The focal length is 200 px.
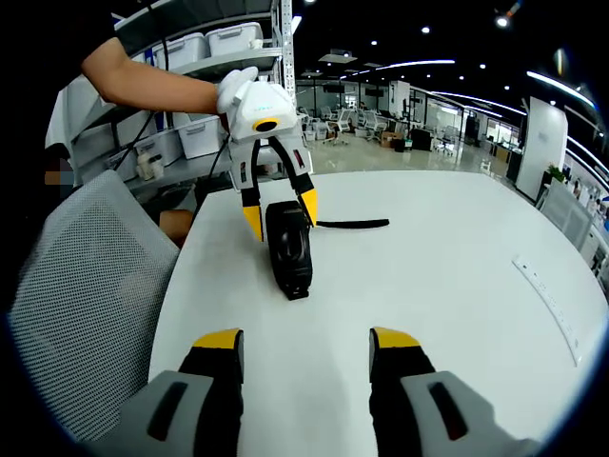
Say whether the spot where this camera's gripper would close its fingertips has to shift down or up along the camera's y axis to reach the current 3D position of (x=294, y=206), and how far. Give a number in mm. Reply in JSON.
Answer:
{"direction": "up", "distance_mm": 95}

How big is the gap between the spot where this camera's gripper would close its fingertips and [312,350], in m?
0.067

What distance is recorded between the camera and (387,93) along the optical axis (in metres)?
4.706

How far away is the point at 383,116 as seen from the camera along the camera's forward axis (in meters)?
4.163

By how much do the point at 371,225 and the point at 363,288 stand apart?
0.438 feet

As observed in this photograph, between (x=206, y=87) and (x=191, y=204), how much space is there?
52.74 inches

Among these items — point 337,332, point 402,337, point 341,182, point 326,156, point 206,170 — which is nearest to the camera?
point 402,337

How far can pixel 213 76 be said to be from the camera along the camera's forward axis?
89.9 centimetres

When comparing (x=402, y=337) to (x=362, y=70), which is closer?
(x=402, y=337)

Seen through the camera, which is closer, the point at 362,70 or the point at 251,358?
the point at 251,358

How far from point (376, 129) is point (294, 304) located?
16.581 ft

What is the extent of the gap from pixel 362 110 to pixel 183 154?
189.42 inches

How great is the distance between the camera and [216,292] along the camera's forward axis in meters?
0.232

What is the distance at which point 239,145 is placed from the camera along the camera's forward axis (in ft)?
0.727

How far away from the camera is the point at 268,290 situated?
23.4 cm

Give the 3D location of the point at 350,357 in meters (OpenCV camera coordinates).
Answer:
(0.041, 0.115, 0.164)

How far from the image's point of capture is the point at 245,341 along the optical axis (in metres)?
0.180

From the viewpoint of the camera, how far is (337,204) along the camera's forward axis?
400 mm

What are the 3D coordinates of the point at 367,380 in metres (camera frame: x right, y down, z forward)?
(0.054, 0.130, 0.142)

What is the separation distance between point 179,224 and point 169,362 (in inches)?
29.21

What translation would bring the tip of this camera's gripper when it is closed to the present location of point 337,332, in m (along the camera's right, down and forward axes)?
(0.026, 0.036, 0.062)

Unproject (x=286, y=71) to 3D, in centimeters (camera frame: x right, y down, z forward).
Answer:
(-9.2, -73.5, 68.3)

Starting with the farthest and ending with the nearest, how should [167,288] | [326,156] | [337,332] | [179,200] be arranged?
[326,156] → [179,200] → [167,288] → [337,332]

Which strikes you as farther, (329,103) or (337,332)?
(329,103)

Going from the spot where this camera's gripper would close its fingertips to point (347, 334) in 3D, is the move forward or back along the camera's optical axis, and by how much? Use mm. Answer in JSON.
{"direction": "forward", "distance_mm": 59}

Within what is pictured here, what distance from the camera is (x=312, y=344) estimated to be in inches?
7.01

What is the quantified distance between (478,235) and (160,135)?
1.520m
